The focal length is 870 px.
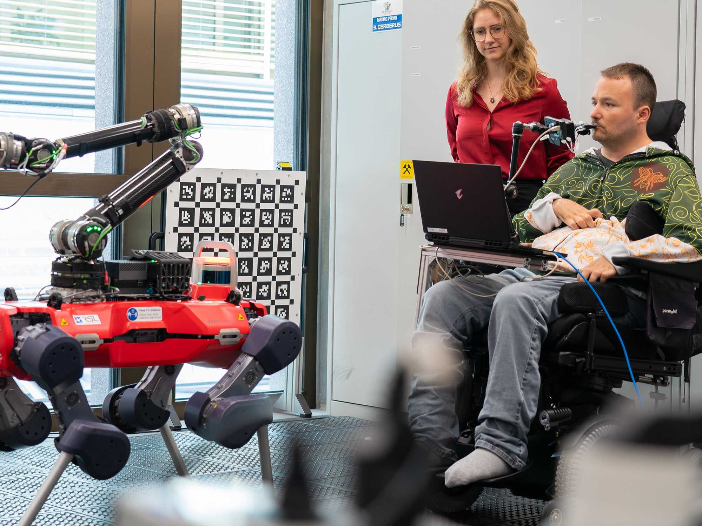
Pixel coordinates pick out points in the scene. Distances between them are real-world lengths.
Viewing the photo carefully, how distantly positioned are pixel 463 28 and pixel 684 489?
305cm

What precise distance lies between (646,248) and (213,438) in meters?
1.34

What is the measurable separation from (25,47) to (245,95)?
3.51 feet

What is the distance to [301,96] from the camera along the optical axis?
4674mm

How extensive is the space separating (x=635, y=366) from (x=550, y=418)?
30 cm

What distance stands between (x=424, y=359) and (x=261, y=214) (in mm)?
3665

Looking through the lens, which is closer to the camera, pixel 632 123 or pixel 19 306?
pixel 19 306

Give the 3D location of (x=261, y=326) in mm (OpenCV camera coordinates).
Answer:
(-259, 186, 2546)

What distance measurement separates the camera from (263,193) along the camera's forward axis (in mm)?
4223

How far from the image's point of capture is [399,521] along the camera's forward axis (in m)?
0.53

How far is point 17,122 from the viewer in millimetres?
4008

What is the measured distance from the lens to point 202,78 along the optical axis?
4.40 meters

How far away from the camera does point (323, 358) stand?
4709 millimetres

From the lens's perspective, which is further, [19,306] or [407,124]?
[407,124]

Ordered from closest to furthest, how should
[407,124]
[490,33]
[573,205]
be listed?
[573,205]
[490,33]
[407,124]

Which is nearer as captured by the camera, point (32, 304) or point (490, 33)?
point (32, 304)

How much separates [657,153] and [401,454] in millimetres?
2444

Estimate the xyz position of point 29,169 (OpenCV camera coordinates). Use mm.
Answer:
(-891, -259, 2476)

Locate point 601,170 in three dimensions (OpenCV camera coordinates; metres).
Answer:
(0.85, -0.31, 2.88)

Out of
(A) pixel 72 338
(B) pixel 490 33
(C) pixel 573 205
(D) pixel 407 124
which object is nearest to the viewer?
(A) pixel 72 338

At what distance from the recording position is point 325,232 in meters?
4.70

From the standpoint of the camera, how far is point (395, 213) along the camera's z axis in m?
4.22

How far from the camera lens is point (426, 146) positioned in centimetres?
409
